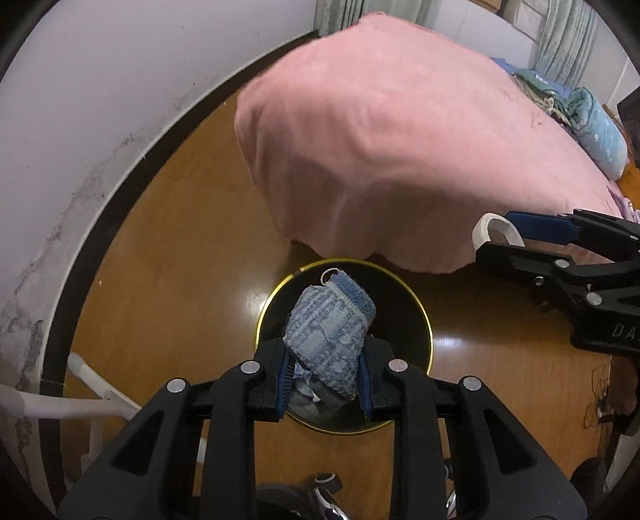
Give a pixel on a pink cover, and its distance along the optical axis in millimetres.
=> [400, 140], 251 mm
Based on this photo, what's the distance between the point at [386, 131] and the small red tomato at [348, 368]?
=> I'd need a view that shows the small red tomato, and this one doesn't.
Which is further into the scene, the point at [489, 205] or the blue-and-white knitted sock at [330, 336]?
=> The point at [489, 205], by depth.
